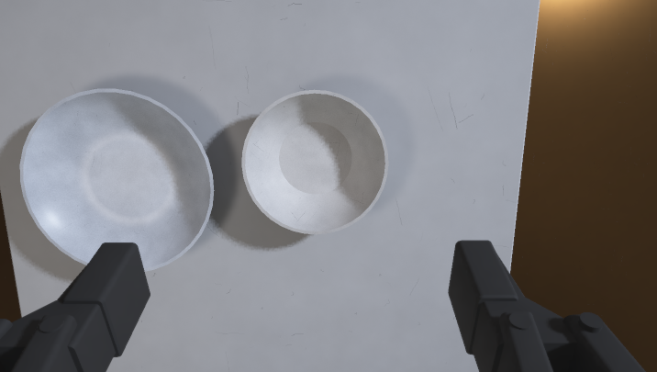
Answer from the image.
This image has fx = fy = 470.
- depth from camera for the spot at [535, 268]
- 1.393 metres
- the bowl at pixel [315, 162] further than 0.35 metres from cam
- Yes
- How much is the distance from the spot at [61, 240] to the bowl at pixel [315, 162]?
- 0.243 metres
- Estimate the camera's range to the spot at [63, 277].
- 0.471 metres
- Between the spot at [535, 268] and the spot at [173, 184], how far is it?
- 1.242 metres
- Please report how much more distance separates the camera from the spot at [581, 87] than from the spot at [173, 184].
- 0.826 metres
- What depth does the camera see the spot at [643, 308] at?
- 1.433 metres
